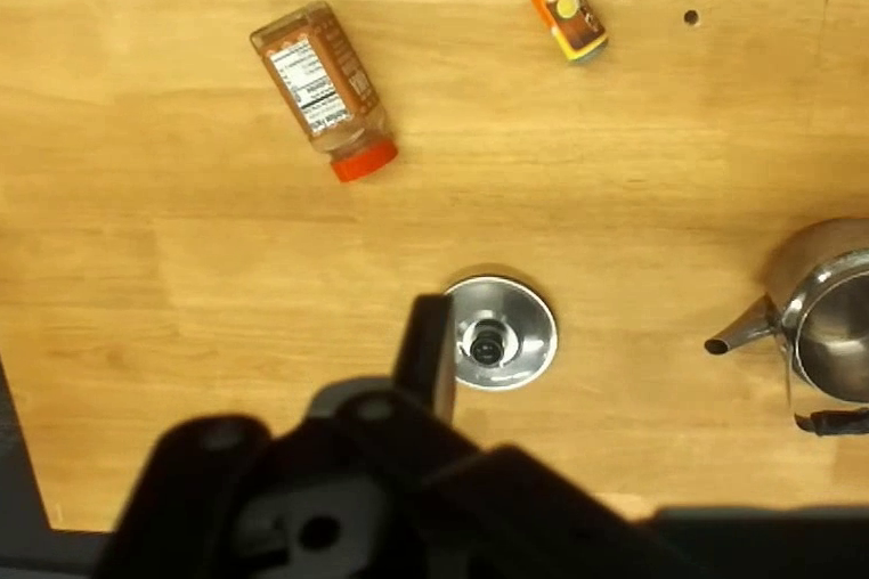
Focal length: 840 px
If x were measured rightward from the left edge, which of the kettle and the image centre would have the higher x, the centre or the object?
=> the object
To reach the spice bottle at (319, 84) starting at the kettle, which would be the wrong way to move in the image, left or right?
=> right
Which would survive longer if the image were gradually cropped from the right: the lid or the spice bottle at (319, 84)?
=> the spice bottle
